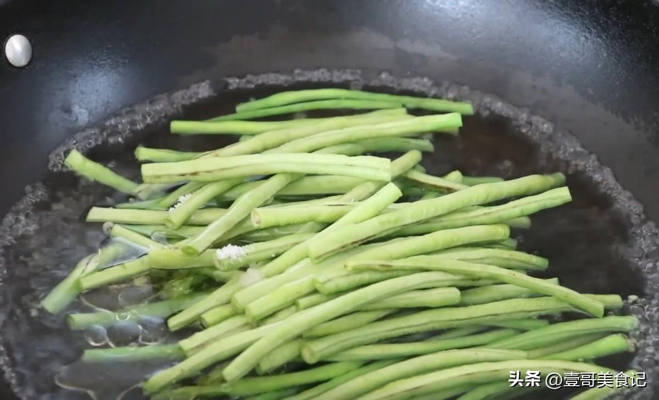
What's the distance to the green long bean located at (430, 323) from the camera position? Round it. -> roughly 11 inches
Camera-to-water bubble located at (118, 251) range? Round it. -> roughly 12 inches
